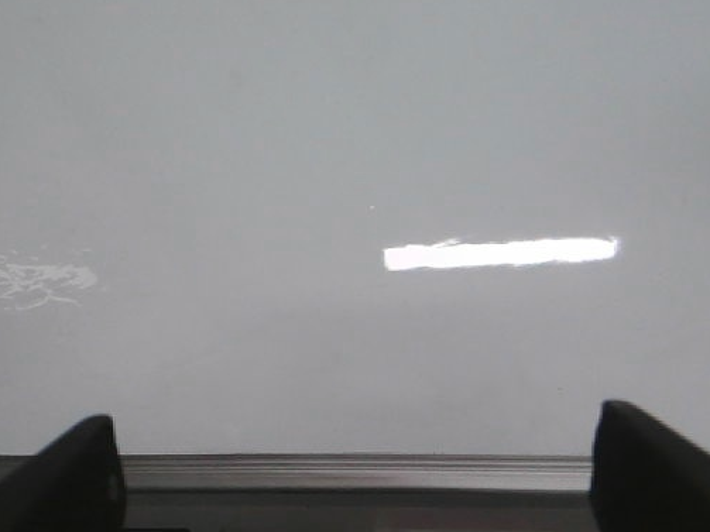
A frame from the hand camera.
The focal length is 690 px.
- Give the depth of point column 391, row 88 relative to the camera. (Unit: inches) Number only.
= 14.1
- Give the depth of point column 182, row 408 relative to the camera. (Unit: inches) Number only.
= 14.7
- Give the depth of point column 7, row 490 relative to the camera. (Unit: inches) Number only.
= 3.5
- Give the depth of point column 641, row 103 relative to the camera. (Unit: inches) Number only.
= 13.4
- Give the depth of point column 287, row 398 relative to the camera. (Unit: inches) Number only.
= 14.4
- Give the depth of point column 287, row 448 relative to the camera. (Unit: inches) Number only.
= 14.4
